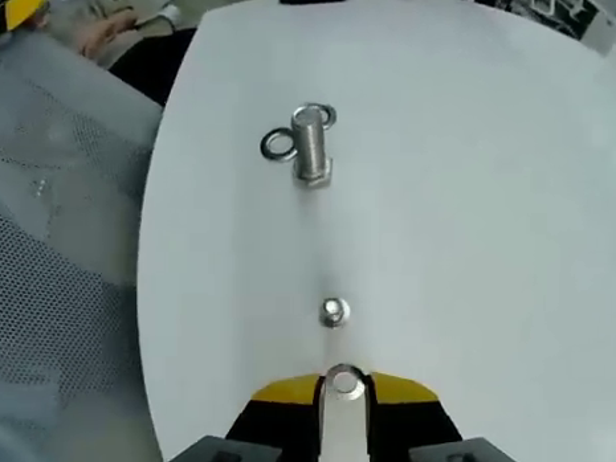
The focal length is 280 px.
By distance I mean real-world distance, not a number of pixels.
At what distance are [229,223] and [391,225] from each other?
118 millimetres

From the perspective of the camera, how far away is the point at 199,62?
0.295 metres

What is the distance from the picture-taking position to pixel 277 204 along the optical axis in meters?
0.207

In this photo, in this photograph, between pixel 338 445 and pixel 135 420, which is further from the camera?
pixel 135 420

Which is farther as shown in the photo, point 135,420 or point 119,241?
point 119,241

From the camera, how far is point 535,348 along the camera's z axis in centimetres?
14.6

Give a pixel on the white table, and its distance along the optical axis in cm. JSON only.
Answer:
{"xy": [513, 199], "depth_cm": 19.0}

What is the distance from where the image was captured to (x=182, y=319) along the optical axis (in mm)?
183

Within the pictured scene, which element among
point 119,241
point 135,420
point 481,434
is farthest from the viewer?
point 119,241

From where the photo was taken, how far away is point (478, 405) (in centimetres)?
13.9

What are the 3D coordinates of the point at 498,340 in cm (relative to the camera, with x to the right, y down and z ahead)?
(13.5, 7.7, 15.4)

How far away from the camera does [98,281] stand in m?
0.206

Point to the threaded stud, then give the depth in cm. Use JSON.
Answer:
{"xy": [313, 147], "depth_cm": 17.1}

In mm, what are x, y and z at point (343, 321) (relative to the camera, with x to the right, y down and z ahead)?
(22, 58, 172)

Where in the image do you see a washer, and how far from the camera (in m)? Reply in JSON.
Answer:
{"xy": [345, 384], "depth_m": 0.108}

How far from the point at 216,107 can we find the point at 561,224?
1.149ft

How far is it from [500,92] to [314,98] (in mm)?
214

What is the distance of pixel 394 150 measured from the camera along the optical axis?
0.704 ft

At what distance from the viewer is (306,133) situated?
15.7 cm

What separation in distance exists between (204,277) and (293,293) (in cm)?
6.7
